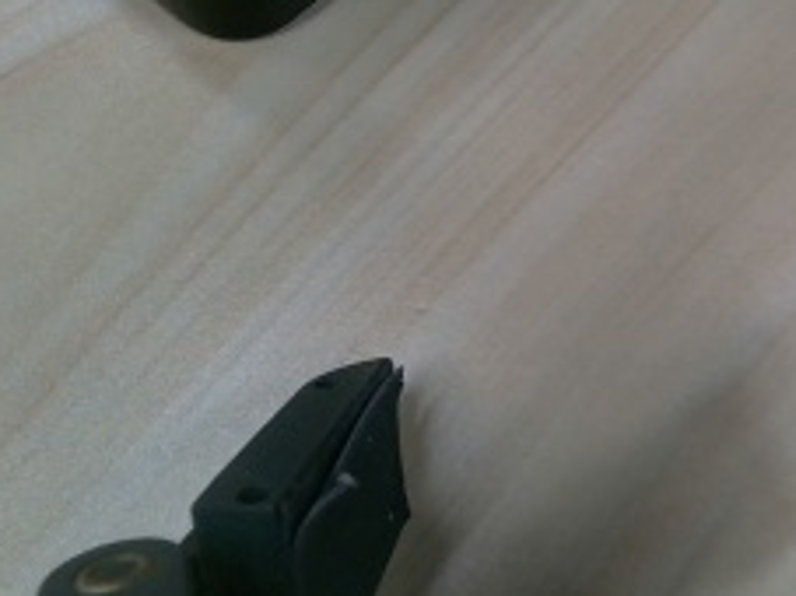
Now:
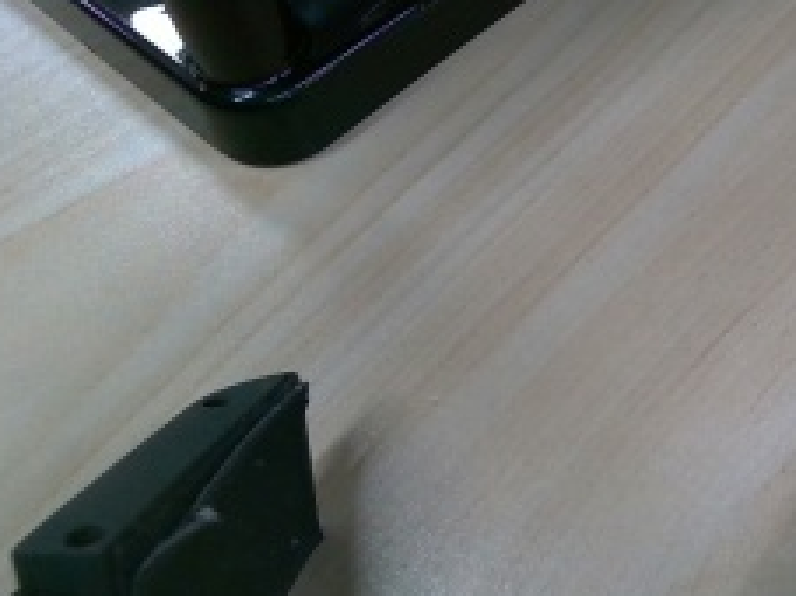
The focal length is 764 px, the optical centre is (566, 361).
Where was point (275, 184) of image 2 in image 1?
[241, 60]
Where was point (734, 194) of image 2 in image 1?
[712, 104]
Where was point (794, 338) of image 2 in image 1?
[755, 259]
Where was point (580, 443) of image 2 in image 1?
[556, 355]
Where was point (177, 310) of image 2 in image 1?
[150, 202]
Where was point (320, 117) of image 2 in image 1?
out of view
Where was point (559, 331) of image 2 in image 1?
[538, 242]
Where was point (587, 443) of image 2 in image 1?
[563, 355]
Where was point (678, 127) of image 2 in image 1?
[662, 23]
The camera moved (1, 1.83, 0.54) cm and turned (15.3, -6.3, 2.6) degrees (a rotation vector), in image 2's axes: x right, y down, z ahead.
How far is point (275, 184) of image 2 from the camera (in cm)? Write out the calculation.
Match in image 1: (241, 60)
Lens distortion: small
Without the rotation = (241, 60) rotated by (-15.3, 6.3, -2.6) degrees = (345, 296)
Parallax in y = 296 - 184 = 112 px
Pixels from centre = 296 - 361 = -65 px
Depth = (focal length * move down - pixels from centre * move ahead) / parallax = (764 * 1.83 - (-65) * 0.54) / 112 = (1398.12 - (-35.1)) / 112 = 1433.22 / 112 = 12.8 cm
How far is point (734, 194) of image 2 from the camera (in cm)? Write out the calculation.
Match in image 1: (712, 104)
Lens distortion: small
Without the rotation = (712, 104) rotated by (-15.3, 6.3, -2.6) degrees = (784, 306)
Parallax in y = 306 - 194 = 112 px
Pixels from centre = 306 - 361 = -55 px
Depth = (focal length * move down - pixels from centre * move ahead) / parallax = (764 * 1.83 - (-55) * 0.54) / 112 = (1398.12 - (-29.7)) / 112 = 1427.82 / 112 = 12.7 cm
